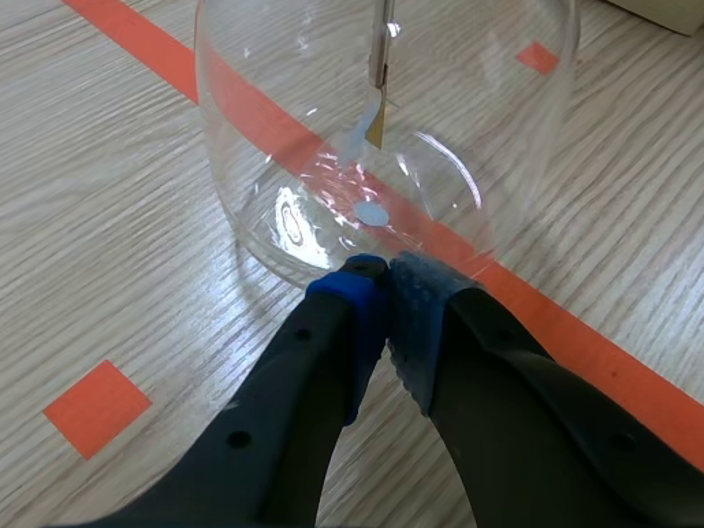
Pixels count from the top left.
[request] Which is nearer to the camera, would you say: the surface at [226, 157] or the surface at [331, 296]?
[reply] surface at [331, 296]
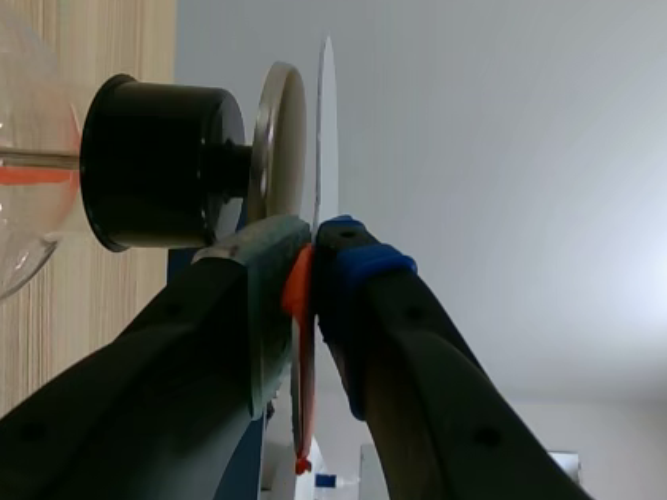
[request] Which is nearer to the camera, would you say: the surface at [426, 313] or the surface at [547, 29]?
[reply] surface at [426, 313]
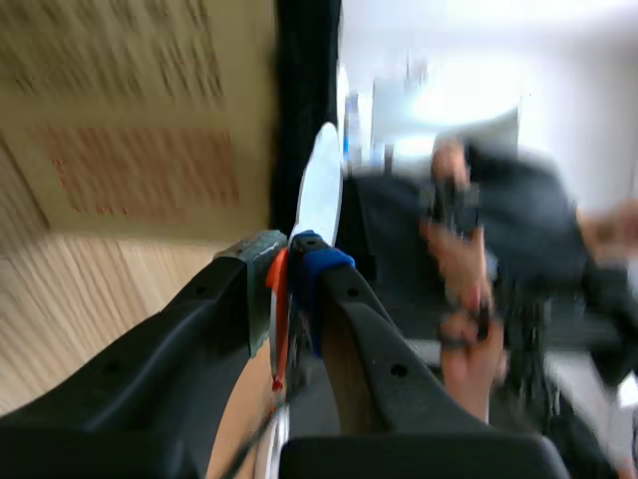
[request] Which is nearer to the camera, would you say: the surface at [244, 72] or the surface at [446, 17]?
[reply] surface at [244, 72]
